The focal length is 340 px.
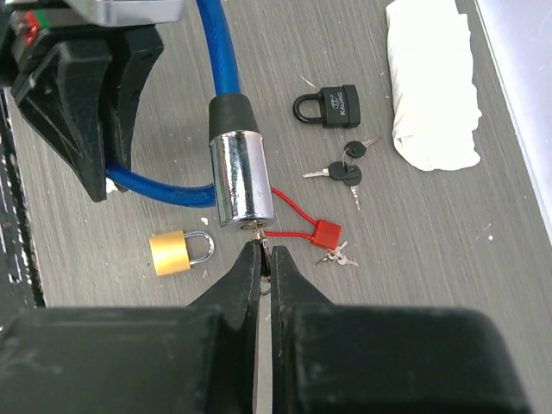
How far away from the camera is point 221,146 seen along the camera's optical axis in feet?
0.468

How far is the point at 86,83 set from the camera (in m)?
0.173

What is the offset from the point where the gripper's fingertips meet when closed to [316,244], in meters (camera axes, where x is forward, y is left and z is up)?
(0.287, -0.060, -0.025)

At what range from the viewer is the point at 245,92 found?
0.453 m

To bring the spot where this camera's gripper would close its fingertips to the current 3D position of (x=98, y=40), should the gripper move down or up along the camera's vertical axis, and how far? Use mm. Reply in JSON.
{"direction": "up", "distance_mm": 101}

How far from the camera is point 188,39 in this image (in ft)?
1.463

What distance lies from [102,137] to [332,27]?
410 mm

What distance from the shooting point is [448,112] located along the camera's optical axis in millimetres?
451

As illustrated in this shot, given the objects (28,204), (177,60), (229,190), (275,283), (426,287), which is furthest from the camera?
(426,287)

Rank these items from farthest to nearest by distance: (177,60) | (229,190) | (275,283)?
1. (177,60)
2. (229,190)
3. (275,283)

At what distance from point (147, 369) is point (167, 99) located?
446 millimetres

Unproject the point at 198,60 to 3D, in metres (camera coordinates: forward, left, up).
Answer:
(0.445, 0.096, 0.198)

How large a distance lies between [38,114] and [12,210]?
22.6 cm

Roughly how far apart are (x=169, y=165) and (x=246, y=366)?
374 mm

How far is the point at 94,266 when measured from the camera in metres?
0.388

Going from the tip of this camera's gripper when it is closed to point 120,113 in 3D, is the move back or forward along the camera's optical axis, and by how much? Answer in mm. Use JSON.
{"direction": "forward", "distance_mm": 61}

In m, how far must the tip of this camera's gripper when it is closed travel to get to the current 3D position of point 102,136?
0.137

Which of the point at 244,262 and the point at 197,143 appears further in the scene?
the point at 197,143

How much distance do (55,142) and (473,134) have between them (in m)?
0.551

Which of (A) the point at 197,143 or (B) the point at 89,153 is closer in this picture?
(B) the point at 89,153

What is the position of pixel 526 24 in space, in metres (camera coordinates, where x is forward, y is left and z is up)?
(0.514, -0.390, 0.285)

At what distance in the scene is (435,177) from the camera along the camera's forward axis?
1.634 ft

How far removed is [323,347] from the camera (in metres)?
0.035

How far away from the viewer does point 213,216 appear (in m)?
0.423

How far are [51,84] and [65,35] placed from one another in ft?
0.138

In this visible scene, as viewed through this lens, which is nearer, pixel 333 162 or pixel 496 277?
pixel 333 162

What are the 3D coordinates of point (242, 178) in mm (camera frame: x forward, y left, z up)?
(137, 12, 13)
